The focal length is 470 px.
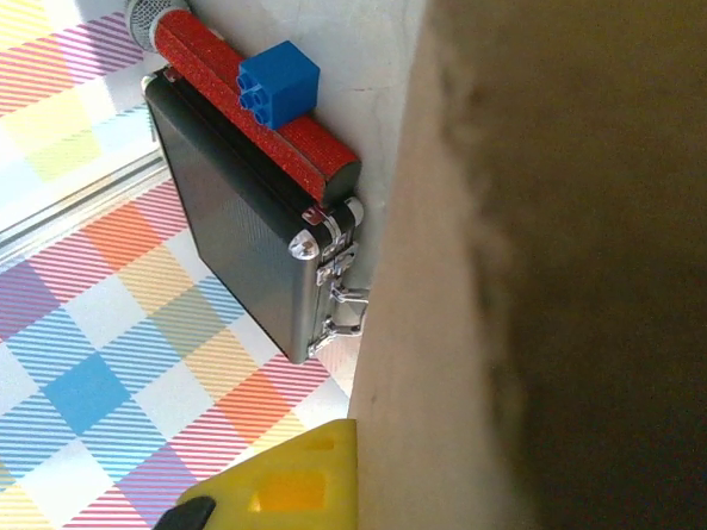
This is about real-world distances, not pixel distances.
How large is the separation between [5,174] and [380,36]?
55.1 cm

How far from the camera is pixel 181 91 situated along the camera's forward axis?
35.8 cm

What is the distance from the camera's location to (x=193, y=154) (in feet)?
1.178

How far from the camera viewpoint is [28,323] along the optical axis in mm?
682

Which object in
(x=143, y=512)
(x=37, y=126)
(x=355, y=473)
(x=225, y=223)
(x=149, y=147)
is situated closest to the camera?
(x=355, y=473)

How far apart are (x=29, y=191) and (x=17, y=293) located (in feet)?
0.534

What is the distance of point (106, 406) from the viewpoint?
68.9 centimetres

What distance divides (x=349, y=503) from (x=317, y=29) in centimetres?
26.8

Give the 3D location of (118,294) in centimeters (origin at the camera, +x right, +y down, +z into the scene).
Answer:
(-36.7, 4.7, 72.9)

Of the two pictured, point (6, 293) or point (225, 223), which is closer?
point (225, 223)

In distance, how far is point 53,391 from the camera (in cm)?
67.2

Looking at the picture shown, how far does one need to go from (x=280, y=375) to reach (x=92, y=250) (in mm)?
359

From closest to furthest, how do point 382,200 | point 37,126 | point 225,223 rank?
point 382,200 < point 225,223 < point 37,126

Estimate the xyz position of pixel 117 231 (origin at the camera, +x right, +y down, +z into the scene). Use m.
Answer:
(-0.380, -0.053, 0.750)

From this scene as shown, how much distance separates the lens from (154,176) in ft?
2.562

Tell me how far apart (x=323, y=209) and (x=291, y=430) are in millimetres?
545

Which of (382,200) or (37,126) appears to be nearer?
(382,200)

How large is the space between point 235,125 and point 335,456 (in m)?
0.311

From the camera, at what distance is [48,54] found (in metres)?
0.453

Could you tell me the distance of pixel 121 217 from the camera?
757 mm

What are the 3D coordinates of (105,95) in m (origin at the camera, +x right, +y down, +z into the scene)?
(-0.301, -0.205, 0.565)

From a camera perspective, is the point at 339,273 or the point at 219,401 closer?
the point at 339,273

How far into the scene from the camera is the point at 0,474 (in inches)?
24.80
